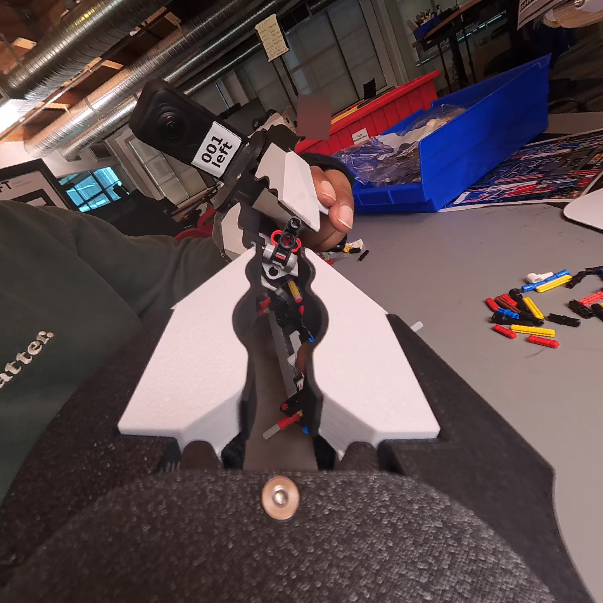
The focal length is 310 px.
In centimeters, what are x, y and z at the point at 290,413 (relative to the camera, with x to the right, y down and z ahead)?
(-0.8, 7.5, 21.9)

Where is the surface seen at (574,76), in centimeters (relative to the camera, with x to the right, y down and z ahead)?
(243.7, -202.8, 281.4)

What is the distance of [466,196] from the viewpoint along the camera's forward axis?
0.437m

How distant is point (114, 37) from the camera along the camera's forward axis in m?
3.007

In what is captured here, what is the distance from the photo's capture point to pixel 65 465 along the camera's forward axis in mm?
57

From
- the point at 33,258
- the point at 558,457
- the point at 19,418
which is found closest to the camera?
the point at 558,457

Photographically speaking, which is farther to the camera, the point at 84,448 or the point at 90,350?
the point at 90,350

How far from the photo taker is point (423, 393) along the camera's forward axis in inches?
2.92

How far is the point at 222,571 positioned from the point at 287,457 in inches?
7.92

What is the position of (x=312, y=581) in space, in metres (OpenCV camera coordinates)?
(0.001, 0.037, 0.045)

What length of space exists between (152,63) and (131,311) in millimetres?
6053

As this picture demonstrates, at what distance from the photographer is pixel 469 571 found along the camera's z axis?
0.047 metres

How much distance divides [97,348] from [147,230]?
3.624 ft

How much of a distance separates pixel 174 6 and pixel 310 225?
6.125 m

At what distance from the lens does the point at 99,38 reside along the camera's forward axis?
2.916 m

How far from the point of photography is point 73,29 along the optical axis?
2789mm

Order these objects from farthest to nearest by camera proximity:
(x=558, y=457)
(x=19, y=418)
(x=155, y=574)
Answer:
1. (x=19, y=418)
2. (x=558, y=457)
3. (x=155, y=574)

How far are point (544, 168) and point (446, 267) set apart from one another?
219 millimetres

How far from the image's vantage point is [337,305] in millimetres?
99

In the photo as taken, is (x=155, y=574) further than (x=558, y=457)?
No

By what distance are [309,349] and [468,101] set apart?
594 mm

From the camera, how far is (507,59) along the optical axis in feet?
8.818

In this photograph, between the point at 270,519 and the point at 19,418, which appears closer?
the point at 270,519
